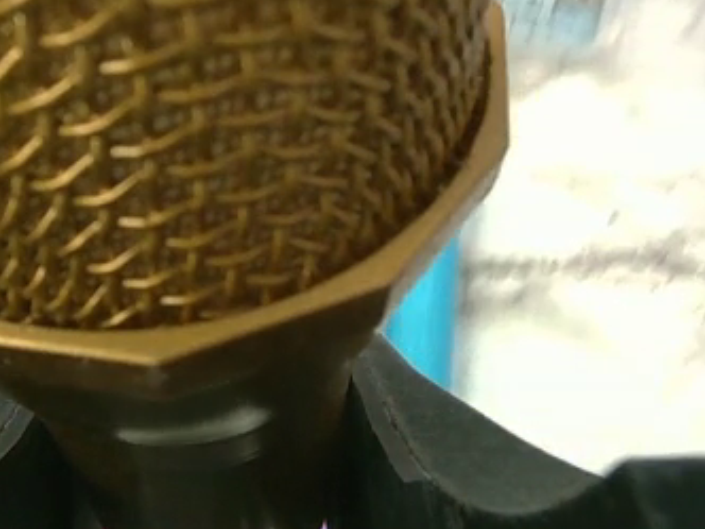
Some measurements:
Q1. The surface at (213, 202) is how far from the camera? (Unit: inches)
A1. 2.5 in

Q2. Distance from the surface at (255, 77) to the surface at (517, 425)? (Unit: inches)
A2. 15.1 in

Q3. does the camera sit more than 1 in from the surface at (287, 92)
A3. yes

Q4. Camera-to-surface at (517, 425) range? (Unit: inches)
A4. 16.6 in

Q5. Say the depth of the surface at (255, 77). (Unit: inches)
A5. 2.3 in

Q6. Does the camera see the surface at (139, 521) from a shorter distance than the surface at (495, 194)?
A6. yes

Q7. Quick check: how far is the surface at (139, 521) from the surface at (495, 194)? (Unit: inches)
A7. 13.7 in

